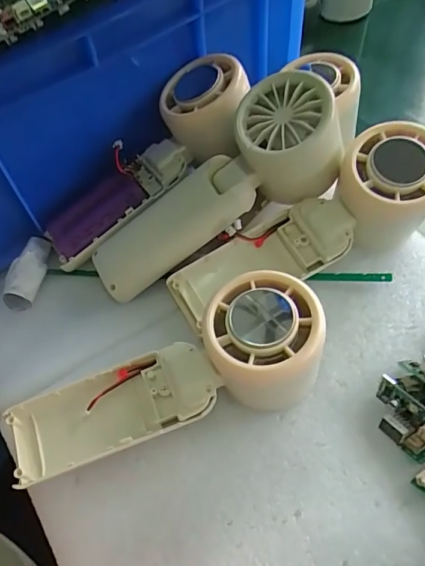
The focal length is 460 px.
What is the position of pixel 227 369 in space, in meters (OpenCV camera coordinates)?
(0.007, 0.039, 0.205)

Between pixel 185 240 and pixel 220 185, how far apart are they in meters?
0.039

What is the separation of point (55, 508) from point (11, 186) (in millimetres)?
194

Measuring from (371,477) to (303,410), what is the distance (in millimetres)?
44

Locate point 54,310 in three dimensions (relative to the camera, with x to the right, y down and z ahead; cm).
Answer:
(-10.4, 1.9, 29.5)

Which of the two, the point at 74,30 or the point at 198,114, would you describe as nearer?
the point at 74,30

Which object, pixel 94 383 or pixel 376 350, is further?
pixel 376 350

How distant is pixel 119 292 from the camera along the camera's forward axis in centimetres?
27.9

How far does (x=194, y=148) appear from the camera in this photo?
0.982 feet

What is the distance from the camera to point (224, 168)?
0.276 m

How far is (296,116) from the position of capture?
9.85 inches

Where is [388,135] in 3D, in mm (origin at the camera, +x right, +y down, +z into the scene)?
(96, -80, 263)

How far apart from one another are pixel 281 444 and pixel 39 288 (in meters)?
0.184

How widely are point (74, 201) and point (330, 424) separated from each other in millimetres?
213

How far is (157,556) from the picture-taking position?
0.667 ft

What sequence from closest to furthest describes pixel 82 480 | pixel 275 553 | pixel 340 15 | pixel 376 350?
pixel 275 553
pixel 82 480
pixel 376 350
pixel 340 15

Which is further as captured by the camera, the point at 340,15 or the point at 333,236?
the point at 340,15

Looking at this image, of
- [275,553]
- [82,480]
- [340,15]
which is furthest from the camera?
[340,15]

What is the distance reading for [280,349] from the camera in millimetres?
202

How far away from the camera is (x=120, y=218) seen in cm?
29.3

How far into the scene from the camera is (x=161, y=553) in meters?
0.204

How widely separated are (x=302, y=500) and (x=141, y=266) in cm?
15.5

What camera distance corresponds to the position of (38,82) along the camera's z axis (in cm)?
25.1
